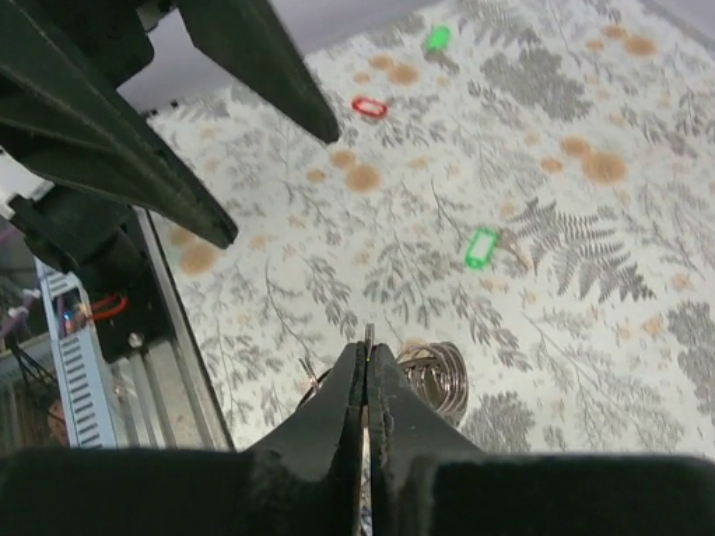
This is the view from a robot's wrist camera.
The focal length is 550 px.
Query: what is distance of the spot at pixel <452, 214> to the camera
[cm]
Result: It's roughly 58.1 cm from the lens.
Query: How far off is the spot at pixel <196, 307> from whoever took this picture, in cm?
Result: Looks like 55.7 cm.
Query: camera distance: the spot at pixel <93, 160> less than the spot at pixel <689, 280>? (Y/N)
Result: Y.
